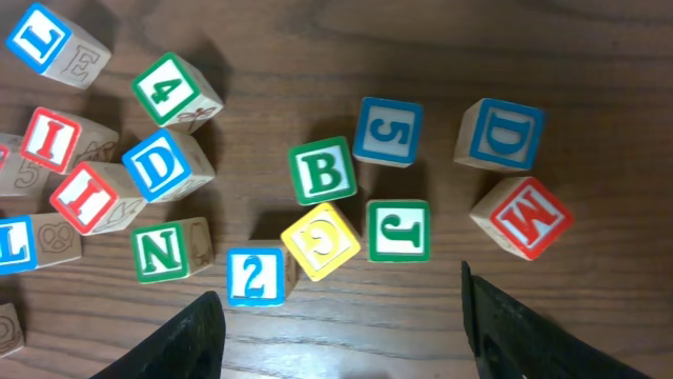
Give me the range from the camera to the point at column 89, row 140. Measure in centimeters. Just the number.
19.2

I'd like the distance from the camera to the point at column 103, row 25. Measure in centimeters. Just the number.
21.6

Checking: how far is the point at column 89, row 140 from the point at column 253, row 70, in centimeters? Just the number.
10.2

depth check: the point at column 446, row 204 vs the point at column 528, row 164, which is farther
point at column 446, row 204

how far away is the point at column 253, row 70 from the camera in this shot
Measure in centimeters. Just the number.
20.7

From the camera, how far is the point at column 135, row 160, in centimeters? Just the number.
18.1

Camera distance of the point at column 641, row 126, in centimeters? Just the number.
18.8

How far do you reckon the point at column 528, row 164 is from the point at column 641, row 126, in centimeters? Just the number.
8.5

